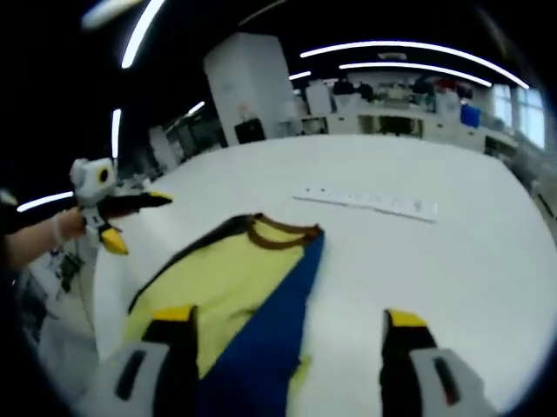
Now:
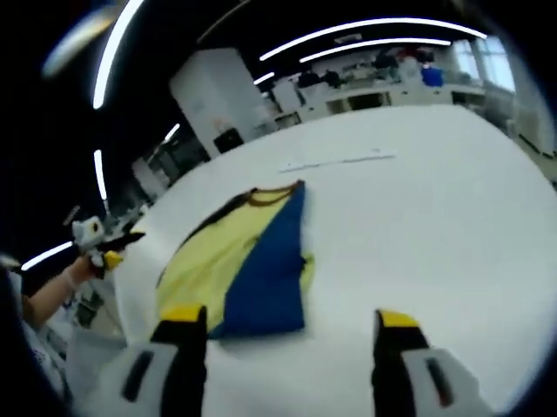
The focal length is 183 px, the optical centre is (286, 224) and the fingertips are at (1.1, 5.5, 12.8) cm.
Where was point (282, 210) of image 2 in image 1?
[290, 273]
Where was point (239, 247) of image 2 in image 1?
[227, 309]
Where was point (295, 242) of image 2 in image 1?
[298, 327]
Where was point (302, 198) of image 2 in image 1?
[317, 260]
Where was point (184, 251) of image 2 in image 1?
[163, 280]
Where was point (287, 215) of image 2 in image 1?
[295, 286]
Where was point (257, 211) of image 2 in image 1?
[256, 252]
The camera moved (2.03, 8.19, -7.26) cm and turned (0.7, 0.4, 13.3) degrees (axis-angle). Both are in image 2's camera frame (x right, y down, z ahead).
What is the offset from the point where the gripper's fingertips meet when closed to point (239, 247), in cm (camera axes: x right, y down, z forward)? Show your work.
Same point in image 1: (227, 309)
Lens distortion: too large to triangulate
Depth ≈ 27.1 cm
Right of the camera ≈ -7.1 cm
Down from the camera ≈ 3.5 cm
From the fingertips = (right, down, depth) - fingertips = (-7.1, 3.5, 27.1) - (1.1, 5.5, 12.8) = (-8.2, -2.0, 14.3) cm
Between the fingers? no
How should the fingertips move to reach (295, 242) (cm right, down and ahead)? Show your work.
Same point in image 1: (298, 327)
Lens distortion: too large to triangulate
Depth ≈ 22.0 cm
Right of the camera = (x - centre x) * depth / focal length = (295 - 286) * 22.0 / 183 = 1.1 cm
Down from the camera = (y - centre y) * depth / focal length = (242 - 224) * 22.0 / 183 = 2.2 cm
From the fingertips = (right, down, depth) - fingertips = (1.1, 2.2, 22.0) - (1.1, 5.5, 12.8) = (0.0, -3.3, 9.2) cm
Between the fingers? no
